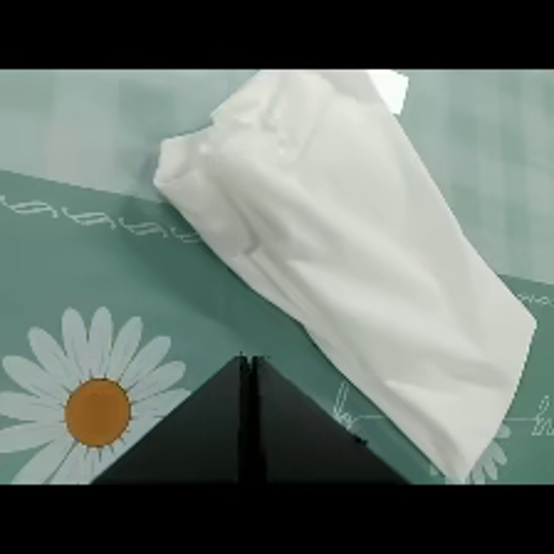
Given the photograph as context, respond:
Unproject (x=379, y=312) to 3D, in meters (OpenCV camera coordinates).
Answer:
(0.090, 0.019, 0.442)

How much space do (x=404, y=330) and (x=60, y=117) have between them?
0.921 feet

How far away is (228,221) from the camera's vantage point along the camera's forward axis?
40.7 centimetres

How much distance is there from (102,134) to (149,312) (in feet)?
0.377

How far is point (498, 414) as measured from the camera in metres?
0.502

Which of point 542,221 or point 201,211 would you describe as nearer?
point 201,211

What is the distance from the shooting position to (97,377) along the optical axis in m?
0.344

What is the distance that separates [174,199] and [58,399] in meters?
0.146

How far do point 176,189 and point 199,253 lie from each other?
4.5 centimetres

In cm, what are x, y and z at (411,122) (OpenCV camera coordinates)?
(13.8, -14.8, 53.2)

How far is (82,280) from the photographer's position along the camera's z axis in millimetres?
349

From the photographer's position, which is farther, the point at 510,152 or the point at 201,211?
the point at 510,152

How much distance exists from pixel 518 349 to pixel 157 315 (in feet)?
1.077

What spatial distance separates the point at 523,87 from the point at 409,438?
40.9 centimetres

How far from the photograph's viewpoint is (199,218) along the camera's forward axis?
0.395 metres

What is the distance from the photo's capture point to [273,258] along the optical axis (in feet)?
1.373

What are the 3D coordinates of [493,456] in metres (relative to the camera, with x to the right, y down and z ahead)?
(0.206, 0.149, 0.520)

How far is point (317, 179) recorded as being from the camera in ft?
1.472

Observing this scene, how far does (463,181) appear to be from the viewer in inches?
21.95

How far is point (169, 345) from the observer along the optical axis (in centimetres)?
37.1

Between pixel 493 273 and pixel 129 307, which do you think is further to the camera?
pixel 493 273
